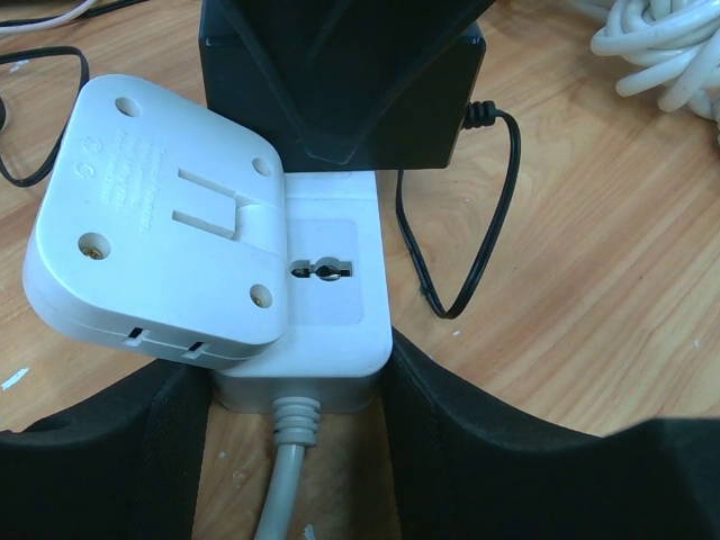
The plug seen at (158, 259) sideways from the fingers: how far? left by 28mm
